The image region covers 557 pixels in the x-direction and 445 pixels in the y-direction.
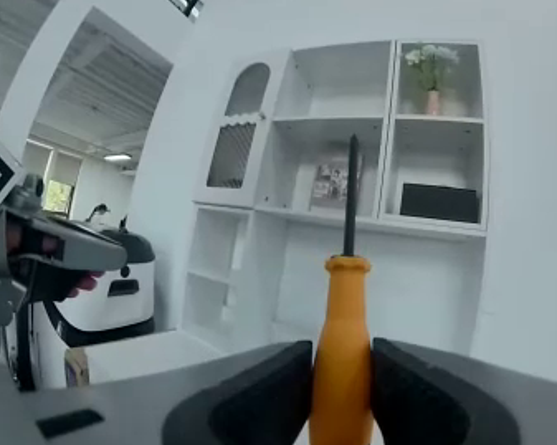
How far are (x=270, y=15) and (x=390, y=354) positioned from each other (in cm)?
179.3

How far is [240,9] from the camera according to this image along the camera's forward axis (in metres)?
1.498

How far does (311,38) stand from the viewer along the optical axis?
3.562 feet

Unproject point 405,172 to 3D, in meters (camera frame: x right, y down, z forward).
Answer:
(0.443, -0.180, 0.793)

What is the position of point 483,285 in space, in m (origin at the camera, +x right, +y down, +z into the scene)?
(0.469, 0.153, 0.446)

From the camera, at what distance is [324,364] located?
4.06 inches

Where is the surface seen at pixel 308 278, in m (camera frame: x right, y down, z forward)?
(0.111, 0.219, 0.955)

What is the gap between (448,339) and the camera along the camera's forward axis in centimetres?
65.3

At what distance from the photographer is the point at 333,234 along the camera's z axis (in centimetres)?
92.8

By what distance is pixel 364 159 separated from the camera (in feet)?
2.802

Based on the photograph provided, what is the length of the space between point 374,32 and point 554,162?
93.3 cm

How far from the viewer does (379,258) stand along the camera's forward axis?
2.699 ft

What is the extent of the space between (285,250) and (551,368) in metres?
1.071

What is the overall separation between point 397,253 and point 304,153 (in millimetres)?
558

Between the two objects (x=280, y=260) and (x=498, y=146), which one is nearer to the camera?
(x=498, y=146)

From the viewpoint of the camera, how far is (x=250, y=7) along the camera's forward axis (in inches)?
56.64

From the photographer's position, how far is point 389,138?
2.051ft

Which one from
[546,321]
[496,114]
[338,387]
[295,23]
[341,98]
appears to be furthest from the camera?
[295,23]

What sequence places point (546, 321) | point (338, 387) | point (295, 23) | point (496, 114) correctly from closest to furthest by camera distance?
point (338, 387) → point (546, 321) → point (496, 114) → point (295, 23)

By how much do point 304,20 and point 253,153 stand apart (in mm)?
924

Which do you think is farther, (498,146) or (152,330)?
(152,330)

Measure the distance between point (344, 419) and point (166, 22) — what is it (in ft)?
7.840

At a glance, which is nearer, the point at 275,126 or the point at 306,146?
the point at 275,126
